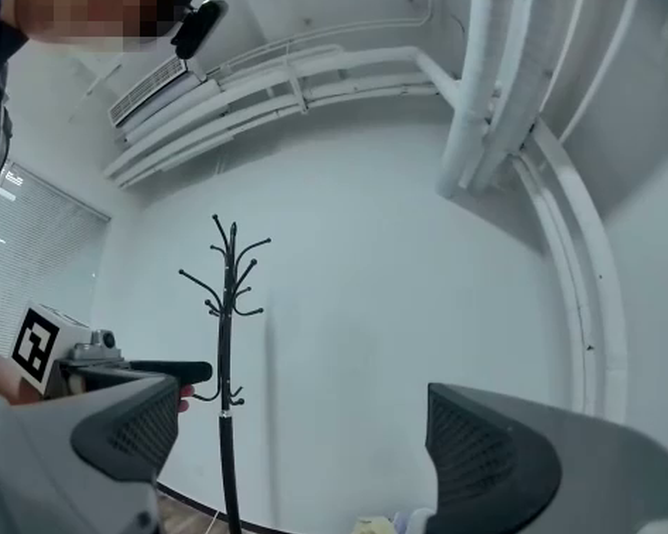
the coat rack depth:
62.2 cm
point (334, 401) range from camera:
93.1 cm
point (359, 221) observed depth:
123.4 cm
